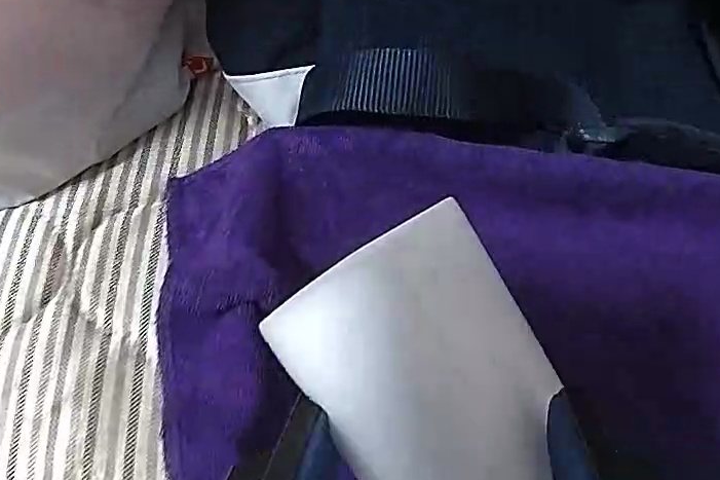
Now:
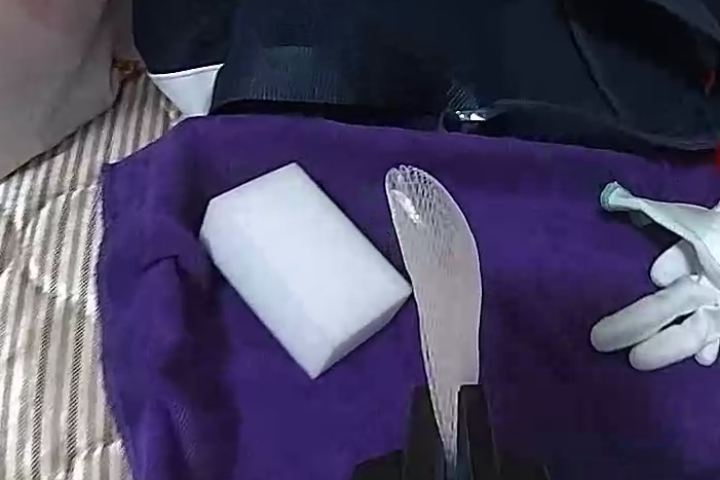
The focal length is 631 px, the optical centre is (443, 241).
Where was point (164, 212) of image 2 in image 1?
[242, 240]
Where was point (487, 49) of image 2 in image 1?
[611, 59]
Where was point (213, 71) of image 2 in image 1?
[299, 74]
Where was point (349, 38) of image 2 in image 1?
[461, 42]
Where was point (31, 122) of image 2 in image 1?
[86, 128]
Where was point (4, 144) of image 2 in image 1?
[53, 153]
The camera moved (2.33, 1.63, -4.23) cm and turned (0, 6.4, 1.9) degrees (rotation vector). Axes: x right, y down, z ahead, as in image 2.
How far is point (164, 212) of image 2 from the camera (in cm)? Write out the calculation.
Same point in image 1: (242, 240)
Lens distortion: too large to triangulate
Depth ≈ 24.7 cm
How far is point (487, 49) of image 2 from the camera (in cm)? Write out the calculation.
Same point in image 1: (611, 59)
Lens distortion: too large to triangulate
Depth ≈ 36.3 cm
